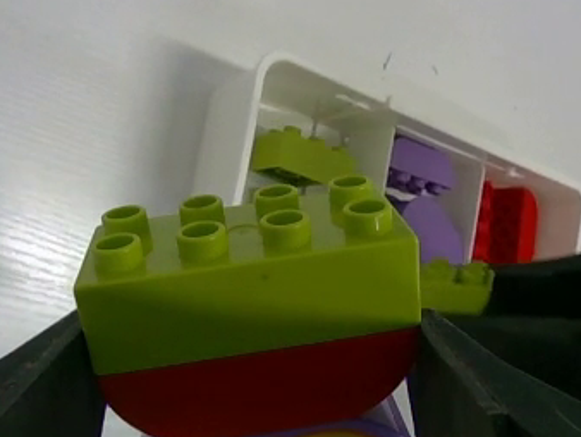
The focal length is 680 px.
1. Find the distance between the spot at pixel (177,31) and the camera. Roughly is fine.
Estimated at 13 inches.
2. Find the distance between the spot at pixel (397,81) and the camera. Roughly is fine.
Estimated at 17 inches.
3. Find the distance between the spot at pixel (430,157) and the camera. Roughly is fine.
Estimated at 16 inches.
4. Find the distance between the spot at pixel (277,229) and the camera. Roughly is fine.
Estimated at 5 inches.
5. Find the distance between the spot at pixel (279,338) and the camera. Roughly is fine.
Estimated at 5 inches.
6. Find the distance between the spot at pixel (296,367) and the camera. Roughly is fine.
Estimated at 5 inches.
